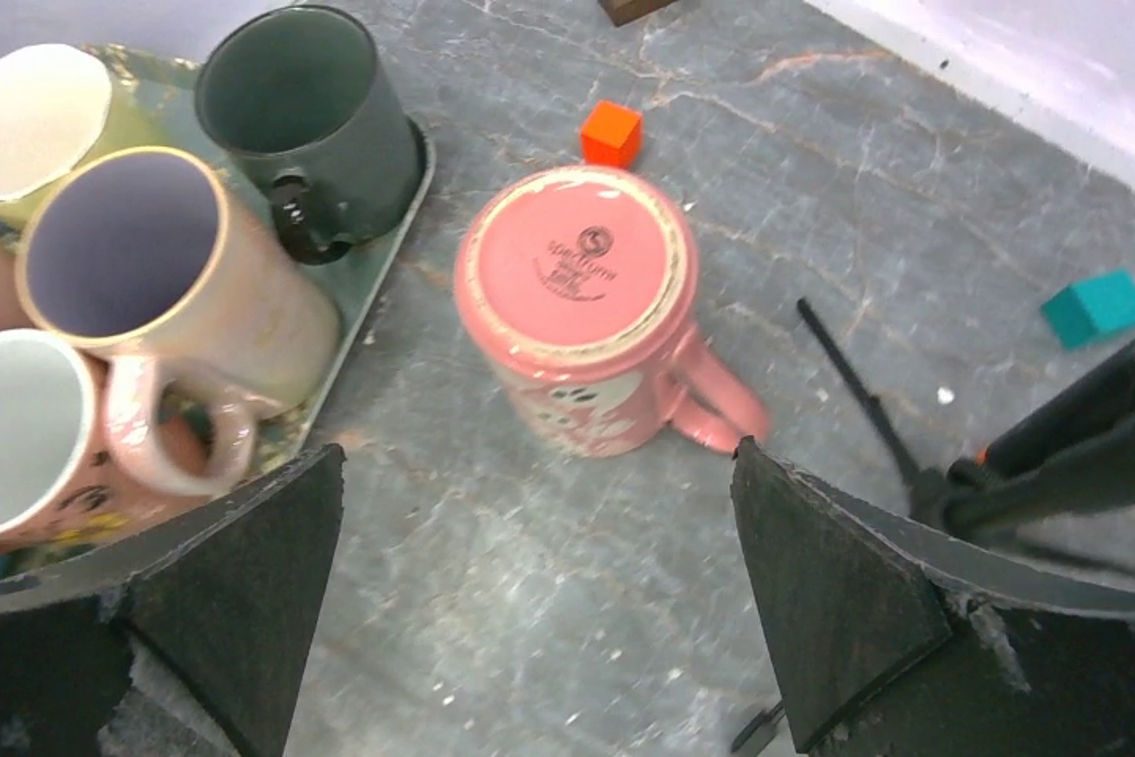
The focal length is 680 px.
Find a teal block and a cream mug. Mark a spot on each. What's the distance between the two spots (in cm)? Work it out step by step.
Teal block: pixel (1096, 308), depth ≈ 30.2 cm
Cream mug: pixel (164, 284), depth ≈ 30.6 cm
Gap across the image ≈ 41.9 cm
Depth gap = 30.6 − 30.2 = 0.4 cm
Total distance = √(gap across the image² + depth gap²) = √(41.9² + 0.4²) = 41.9 cm
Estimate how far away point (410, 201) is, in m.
0.376
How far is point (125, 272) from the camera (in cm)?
29.1
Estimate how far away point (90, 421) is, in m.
0.249
